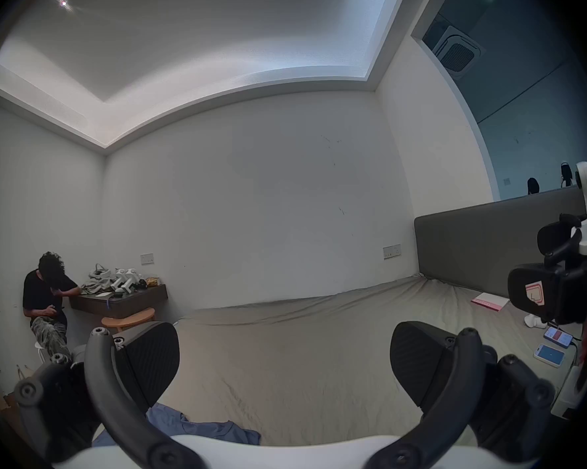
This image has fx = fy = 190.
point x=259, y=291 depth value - 144 cm
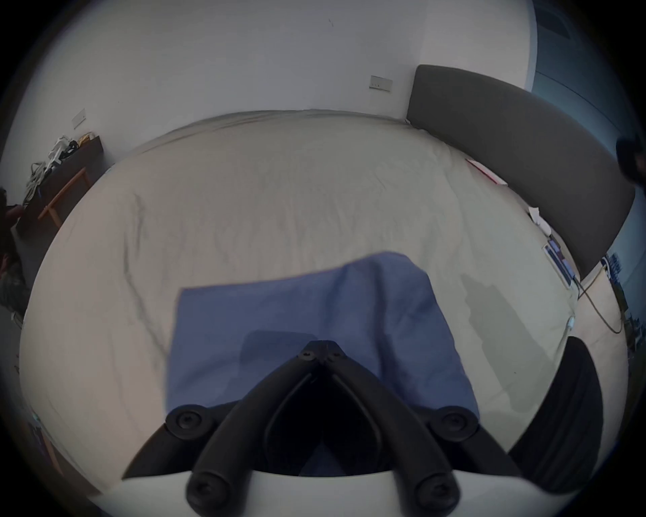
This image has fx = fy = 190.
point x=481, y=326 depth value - 17 cm
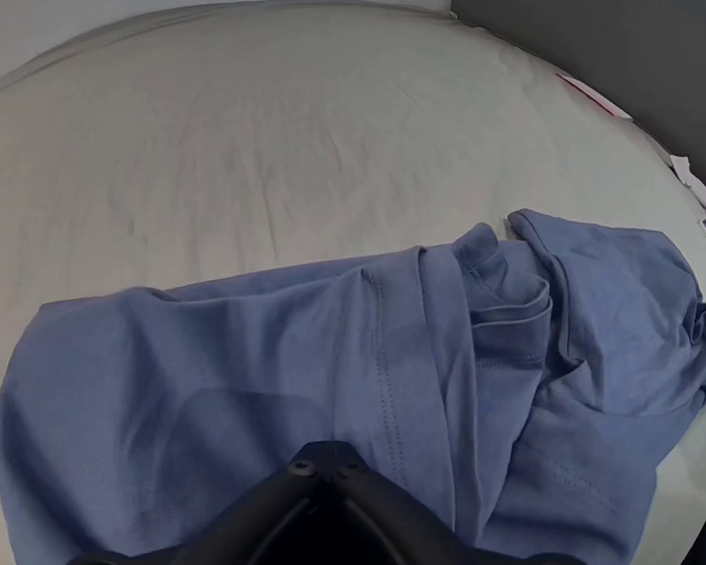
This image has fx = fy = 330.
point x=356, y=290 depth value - 13 cm
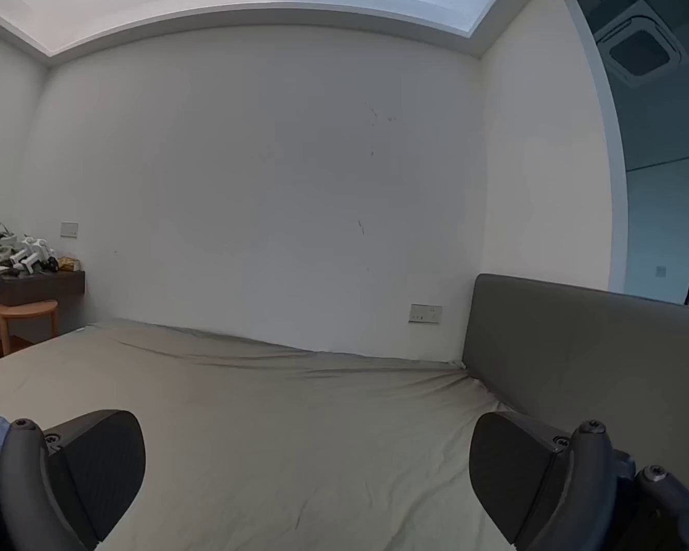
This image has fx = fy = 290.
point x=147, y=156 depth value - 132 cm
